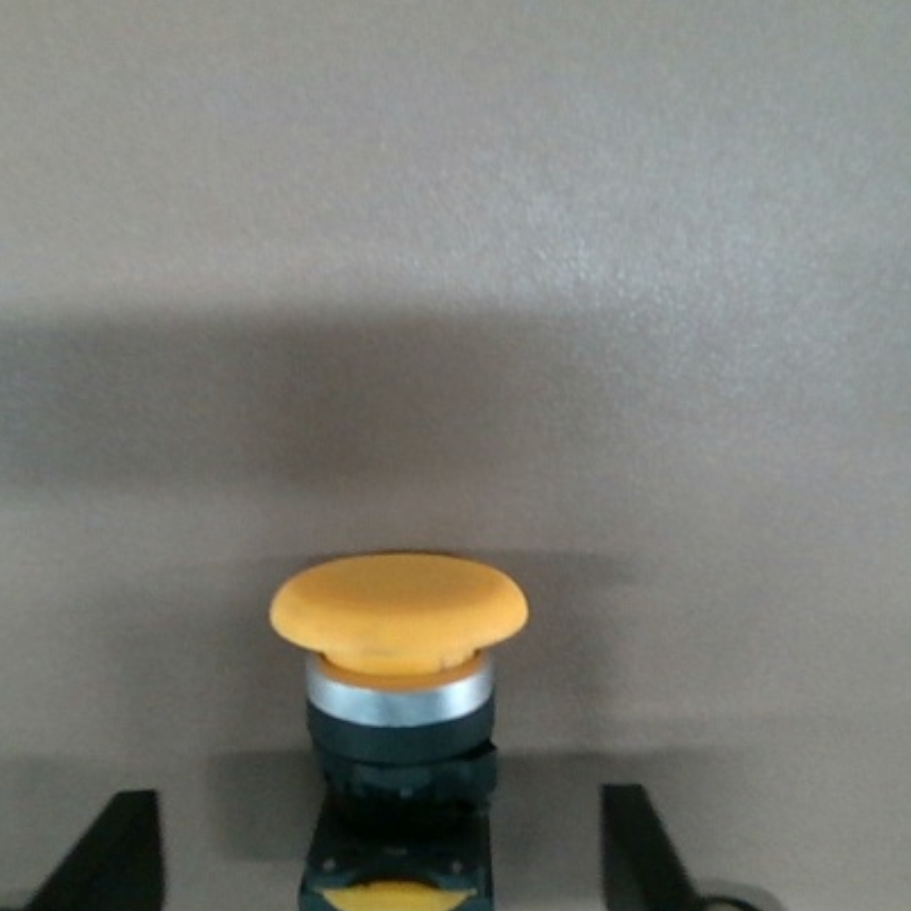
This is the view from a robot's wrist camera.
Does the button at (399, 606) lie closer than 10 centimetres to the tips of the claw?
yes
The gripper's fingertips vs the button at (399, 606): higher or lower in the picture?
lower
